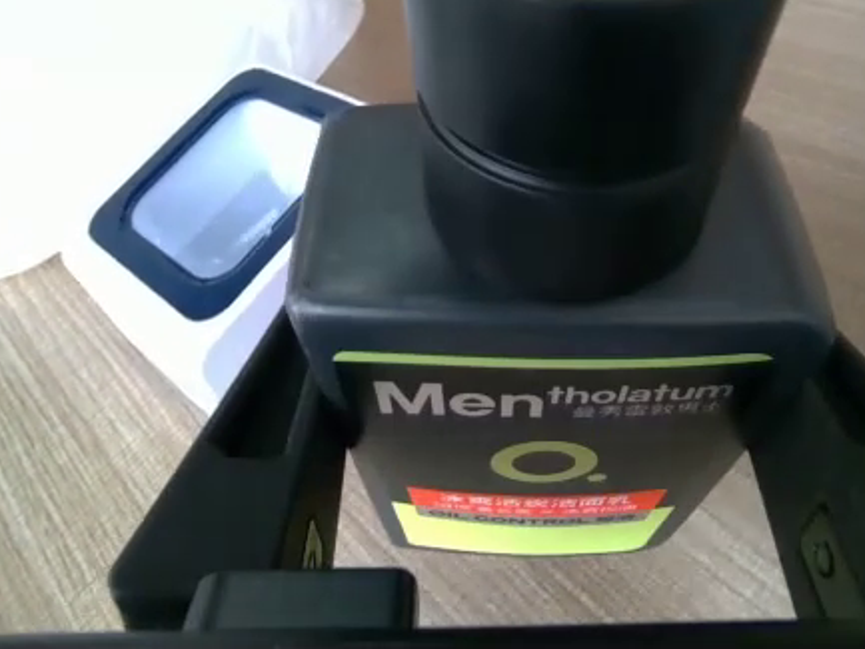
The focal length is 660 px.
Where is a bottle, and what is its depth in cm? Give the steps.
Location: (556, 302)
Endpoints: (295, 249), (798, 216)
Span in the image = sqrt((798 - 295)**2 + (249 - 216)**2) = 504 px
Physical span ~ 6.6 cm
Depth = focal length * physical span / span in the image = 660 * 6.6 / 504 = 8.6 cm
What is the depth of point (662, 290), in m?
0.079
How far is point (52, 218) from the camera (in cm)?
27.2
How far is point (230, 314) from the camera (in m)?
0.205
